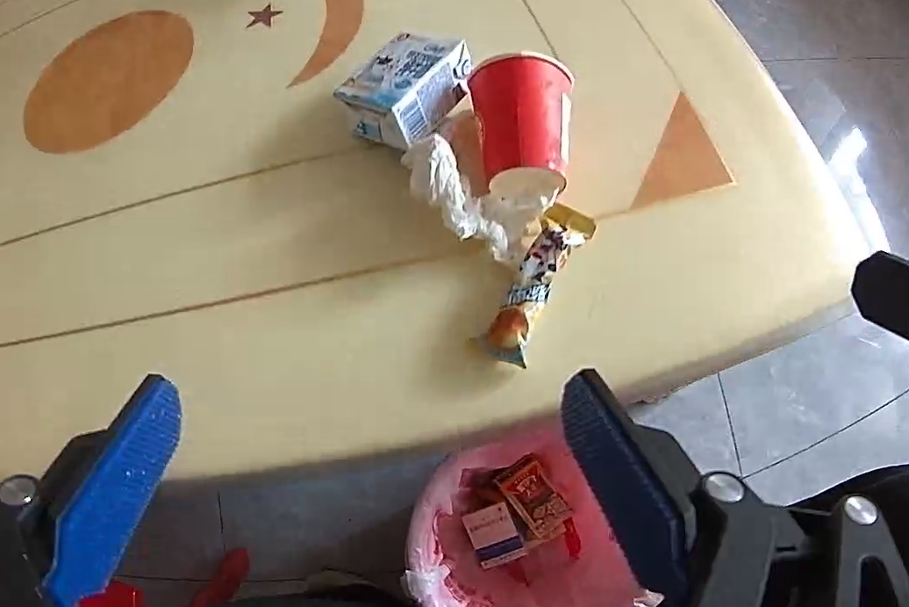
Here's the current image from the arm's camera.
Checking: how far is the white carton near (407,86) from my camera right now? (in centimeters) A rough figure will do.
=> 35 centimeters, roughly.
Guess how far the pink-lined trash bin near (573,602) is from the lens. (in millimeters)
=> The camera is 469 millimeters from the pink-lined trash bin near (573,602).
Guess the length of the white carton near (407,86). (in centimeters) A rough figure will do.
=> Around 10 centimeters, longest side.
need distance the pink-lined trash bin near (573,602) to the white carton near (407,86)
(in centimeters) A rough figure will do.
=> My estimate is 55 centimeters.
